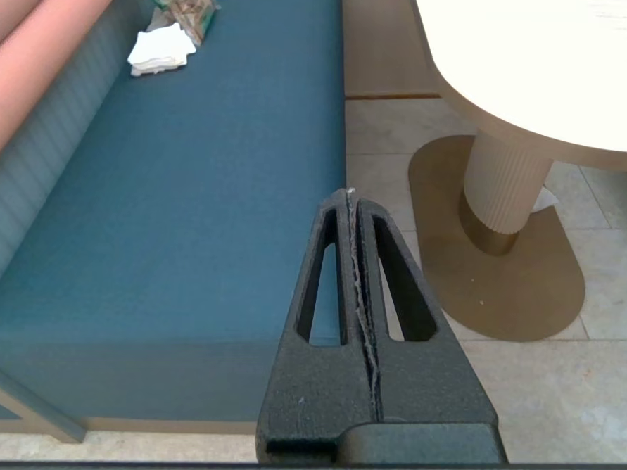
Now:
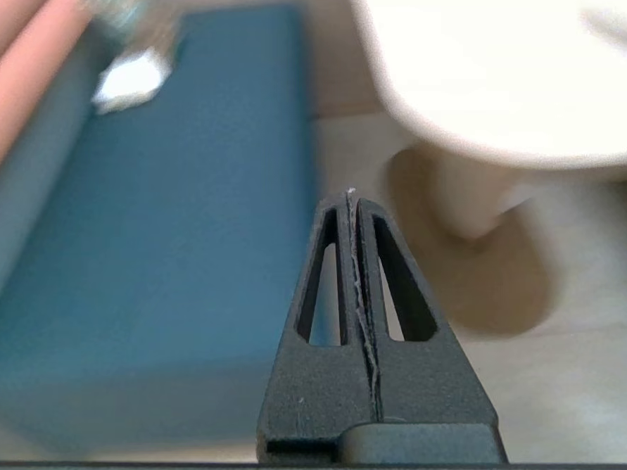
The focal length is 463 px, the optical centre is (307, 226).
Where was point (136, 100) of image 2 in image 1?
[170, 64]
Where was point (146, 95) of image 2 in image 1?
[179, 60]
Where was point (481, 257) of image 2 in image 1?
[508, 256]
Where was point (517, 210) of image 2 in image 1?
[549, 211]
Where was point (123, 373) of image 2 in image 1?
[136, 340]
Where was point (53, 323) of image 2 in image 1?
[69, 282]
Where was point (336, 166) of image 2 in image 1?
[364, 150]
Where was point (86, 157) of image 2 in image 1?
[114, 118]
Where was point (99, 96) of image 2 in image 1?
[133, 57]
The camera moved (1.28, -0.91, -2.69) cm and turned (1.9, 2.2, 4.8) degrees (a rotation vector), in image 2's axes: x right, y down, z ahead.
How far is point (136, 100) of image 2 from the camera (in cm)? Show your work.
Same point in image 1: (170, 64)
Lens distortion: small
Corrected for the turn = (170, 64) rotated by (-1.9, -2.2, -4.8) degrees = (139, 92)
Shift in y = 92 - 100 = -8 px, too small to triangulate
Depth by eye ~ 101.7 cm
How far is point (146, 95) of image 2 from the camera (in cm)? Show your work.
Same point in image 1: (179, 60)
Lens distortion: small
Corrected for the turn = (179, 60) rotated by (-1.9, -2.2, -4.8) degrees = (148, 87)
Shift in y = 87 - 95 = -8 px, too small to triangulate
Depth by eye ~ 101.9 cm
